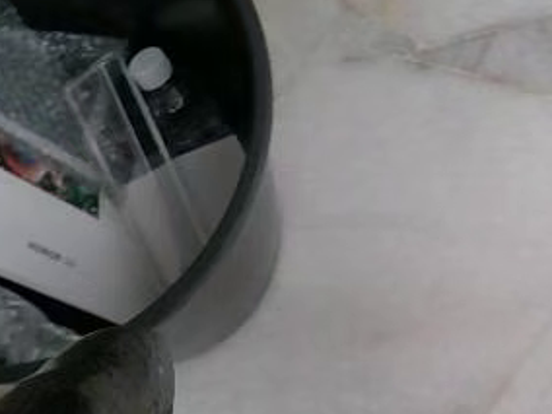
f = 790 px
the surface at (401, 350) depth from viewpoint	63.6 cm.
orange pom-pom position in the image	Orange pom-pom not found.
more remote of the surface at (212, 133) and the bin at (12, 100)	The surface at (212, 133).
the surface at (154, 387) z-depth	9.2 cm.
